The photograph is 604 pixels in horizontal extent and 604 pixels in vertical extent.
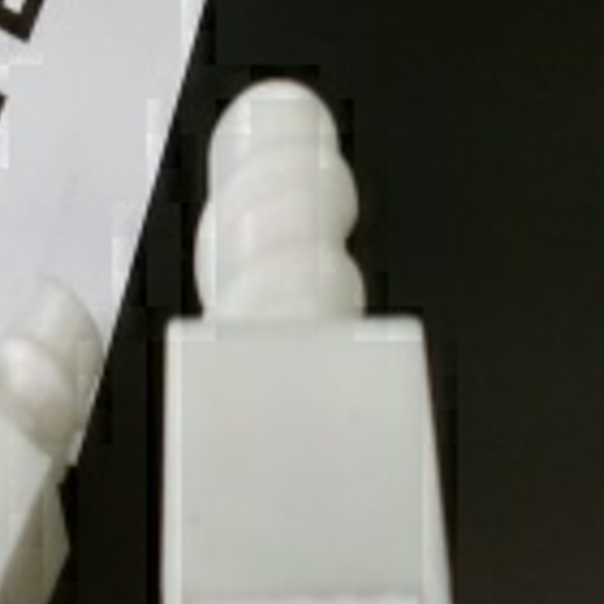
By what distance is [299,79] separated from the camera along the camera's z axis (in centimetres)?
23.3

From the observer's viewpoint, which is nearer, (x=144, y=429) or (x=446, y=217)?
(x=144, y=429)

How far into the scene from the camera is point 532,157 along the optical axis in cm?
23.9

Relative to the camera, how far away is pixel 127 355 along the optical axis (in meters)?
0.19

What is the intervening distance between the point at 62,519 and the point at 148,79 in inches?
3.66

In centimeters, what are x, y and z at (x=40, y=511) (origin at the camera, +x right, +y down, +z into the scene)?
(-5.8, 2.6, 14.9)

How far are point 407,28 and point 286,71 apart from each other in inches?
1.85

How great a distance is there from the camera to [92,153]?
0.686 ft

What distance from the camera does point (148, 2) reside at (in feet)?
0.76

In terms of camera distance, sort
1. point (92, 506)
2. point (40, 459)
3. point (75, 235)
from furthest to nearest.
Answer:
point (75, 235) → point (92, 506) → point (40, 459)

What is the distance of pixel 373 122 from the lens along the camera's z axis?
233mm

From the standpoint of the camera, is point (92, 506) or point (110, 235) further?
point (110, 235)

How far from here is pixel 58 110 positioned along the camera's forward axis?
0.21 m

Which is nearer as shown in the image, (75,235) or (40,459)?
(40,459)

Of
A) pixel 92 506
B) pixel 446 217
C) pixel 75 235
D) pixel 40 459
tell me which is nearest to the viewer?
pixel 40 459

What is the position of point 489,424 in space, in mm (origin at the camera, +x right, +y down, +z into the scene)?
(55, 20, 204)

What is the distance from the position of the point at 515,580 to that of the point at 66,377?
123 mm

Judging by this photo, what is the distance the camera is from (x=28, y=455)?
14.6 centimetres

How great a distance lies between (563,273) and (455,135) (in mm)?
43

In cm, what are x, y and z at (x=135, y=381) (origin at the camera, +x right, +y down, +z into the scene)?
(-4.7, 1.3, 18.9)

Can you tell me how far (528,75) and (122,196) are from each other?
0.477 feet

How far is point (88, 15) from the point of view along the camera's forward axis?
226mm

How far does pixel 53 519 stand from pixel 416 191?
5.05 inches
